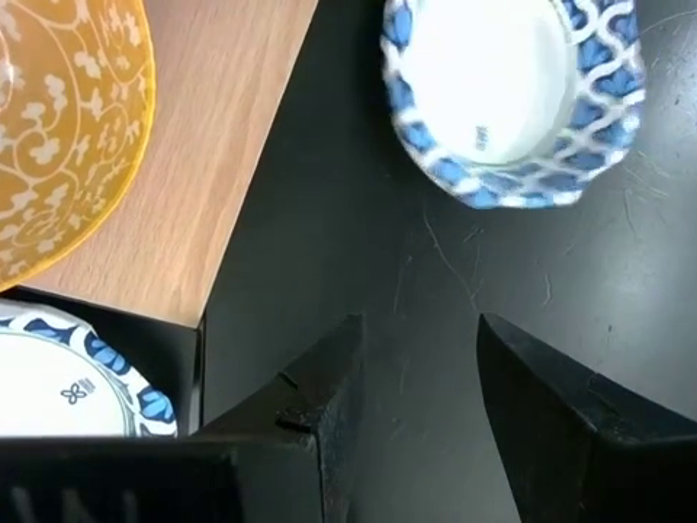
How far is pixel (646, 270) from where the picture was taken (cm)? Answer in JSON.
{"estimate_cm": 39.5}
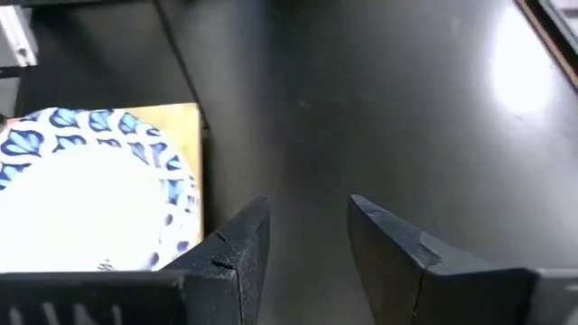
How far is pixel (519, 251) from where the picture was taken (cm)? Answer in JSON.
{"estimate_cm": 31.2}
